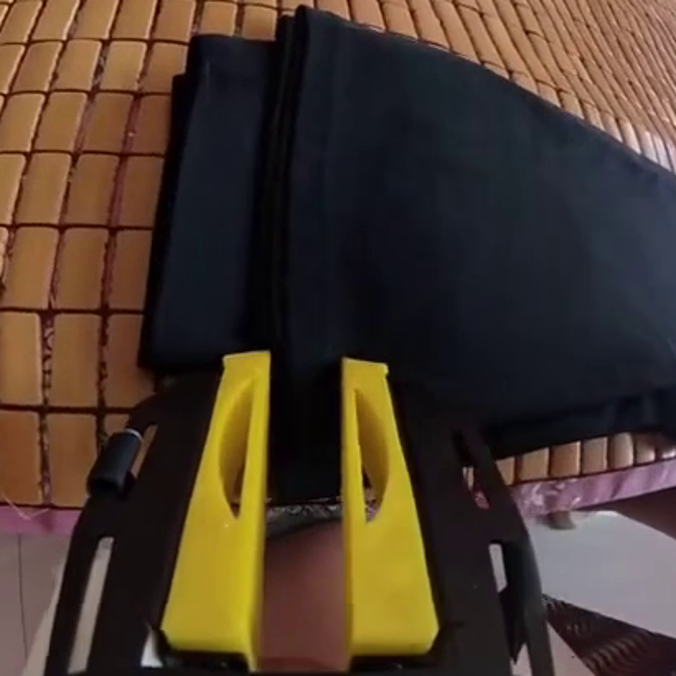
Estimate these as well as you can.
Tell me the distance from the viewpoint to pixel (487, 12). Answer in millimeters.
Estimated at 312 mm.
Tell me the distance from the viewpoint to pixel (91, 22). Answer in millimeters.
Estimated at 198 mm.
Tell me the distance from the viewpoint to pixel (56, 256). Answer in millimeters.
Estimated at 168 mm.
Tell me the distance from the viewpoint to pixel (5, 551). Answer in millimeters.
Estimated at 499 mm.
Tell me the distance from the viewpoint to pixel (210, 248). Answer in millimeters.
Estimated at 173 mm.
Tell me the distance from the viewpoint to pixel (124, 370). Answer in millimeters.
Estimated at 164 mm.
